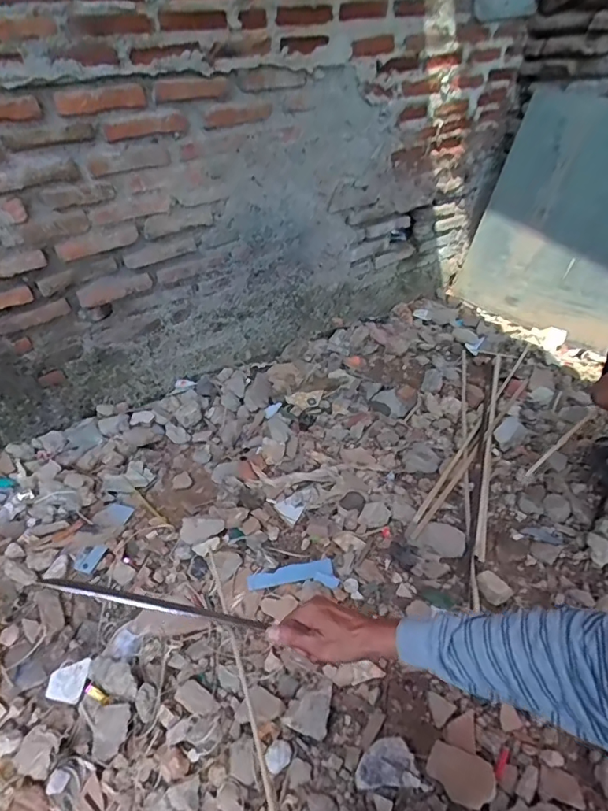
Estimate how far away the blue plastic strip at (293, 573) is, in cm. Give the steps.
Opposite edges: (246, 581), (339, 579)
Physical size ~ 21.0 cm
Size in pixels = sqrt((339 - 246)**2 + (581 - 579)**2) = 93 px
Focal length ~ 480 px
Distance from the camera = focal length * physical size / size in pixels = 480 * 21.0 / 93 = 108.4 cm
